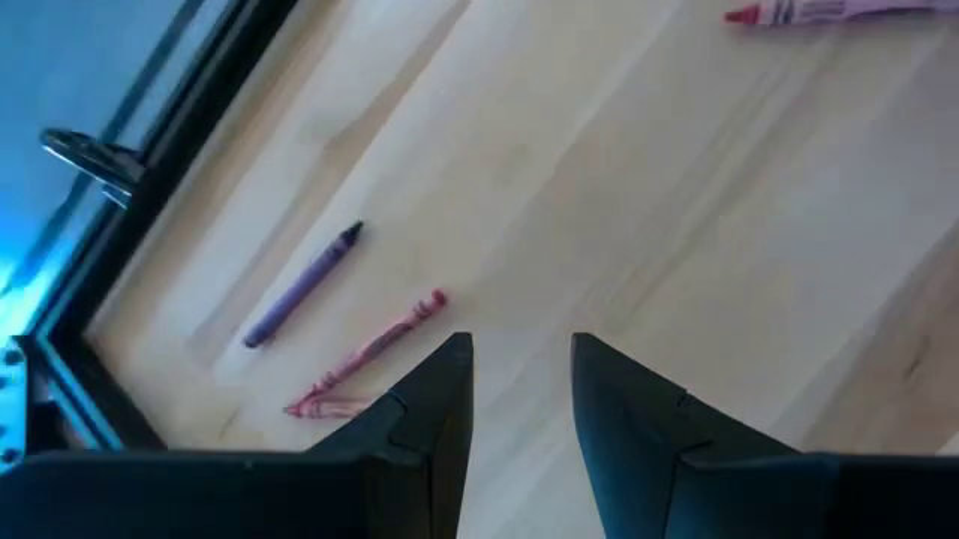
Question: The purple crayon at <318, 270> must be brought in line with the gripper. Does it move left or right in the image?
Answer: Right

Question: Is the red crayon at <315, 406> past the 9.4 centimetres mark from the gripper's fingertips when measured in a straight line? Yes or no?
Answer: Yes

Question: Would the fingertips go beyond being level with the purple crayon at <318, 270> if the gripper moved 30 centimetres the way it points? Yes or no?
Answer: Yes

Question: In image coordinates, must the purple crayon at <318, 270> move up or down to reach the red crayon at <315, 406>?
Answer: Down

